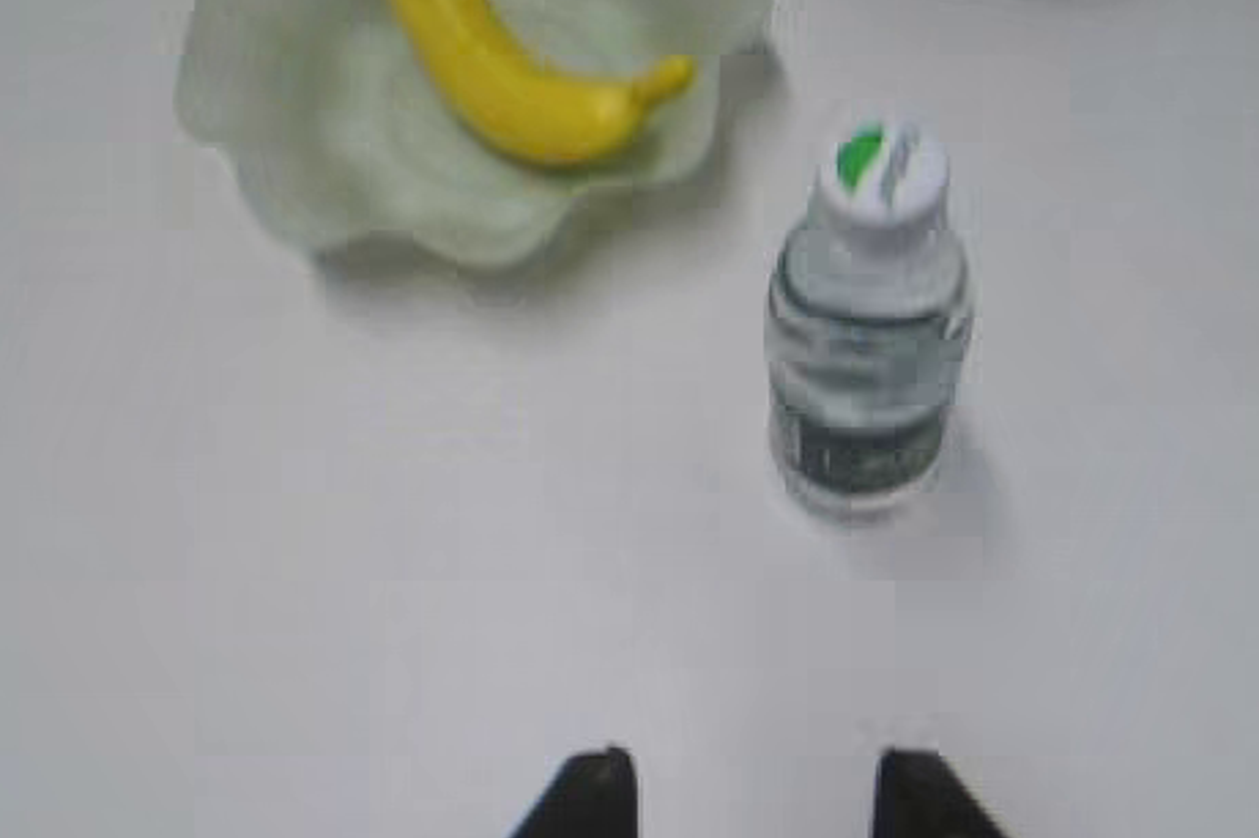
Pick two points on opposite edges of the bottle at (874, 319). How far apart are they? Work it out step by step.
Real size: about 5.6 cm
Edge pixels: (764, 319), (972, 319)
Size in the image = 972 - 764 = 208 px
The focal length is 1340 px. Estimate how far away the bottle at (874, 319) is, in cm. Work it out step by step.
Depth = focal length * real size / size in the image = 1340 * 5.6 / 208 = 36.1 cm
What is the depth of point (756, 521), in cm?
46.4
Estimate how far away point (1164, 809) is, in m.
0.419
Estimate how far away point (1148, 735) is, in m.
0.429
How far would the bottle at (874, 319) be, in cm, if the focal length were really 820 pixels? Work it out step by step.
Depth = focal length * real size / size in the image = 820 * 5.6 / 208 = 22.1 cm
